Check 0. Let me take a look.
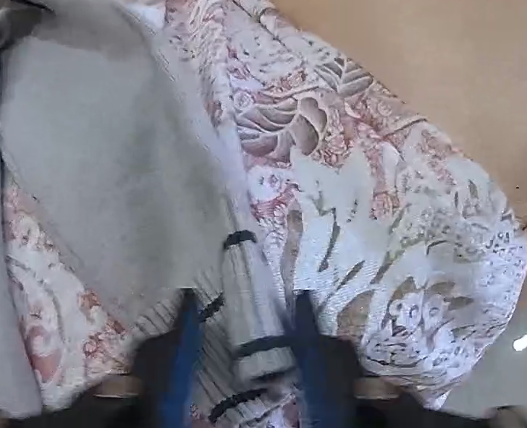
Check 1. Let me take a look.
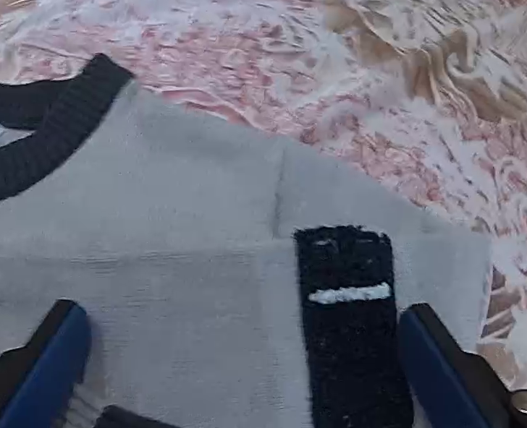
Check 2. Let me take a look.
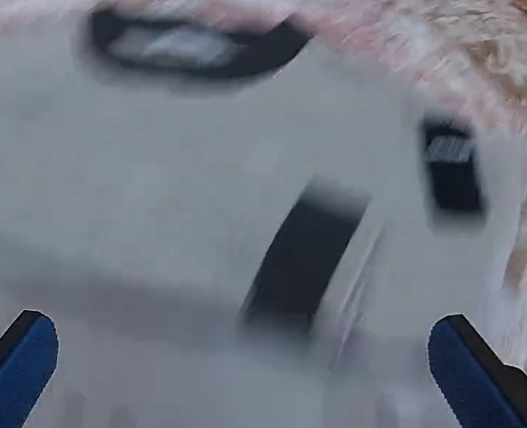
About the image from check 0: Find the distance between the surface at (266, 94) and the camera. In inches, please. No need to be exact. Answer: 7 inches
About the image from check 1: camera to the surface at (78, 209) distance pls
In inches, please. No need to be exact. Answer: 5 inches
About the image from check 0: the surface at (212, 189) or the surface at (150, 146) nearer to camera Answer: the surface at (212, 189)
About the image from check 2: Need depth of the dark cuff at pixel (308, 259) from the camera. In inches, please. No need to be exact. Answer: 7 inches
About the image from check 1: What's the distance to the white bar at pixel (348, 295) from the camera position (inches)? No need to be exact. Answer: 4 inches
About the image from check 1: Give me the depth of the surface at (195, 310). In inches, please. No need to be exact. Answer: 4 inches
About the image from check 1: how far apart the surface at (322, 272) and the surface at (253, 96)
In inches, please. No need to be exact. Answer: 3 inches
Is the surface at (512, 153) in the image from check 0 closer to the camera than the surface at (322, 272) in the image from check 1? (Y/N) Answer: N
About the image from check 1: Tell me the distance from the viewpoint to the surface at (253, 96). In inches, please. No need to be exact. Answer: 7 inches
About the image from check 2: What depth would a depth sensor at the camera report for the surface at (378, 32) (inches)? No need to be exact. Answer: 11 inches
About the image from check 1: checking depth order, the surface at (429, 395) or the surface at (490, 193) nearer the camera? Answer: the surface at (429, 395)
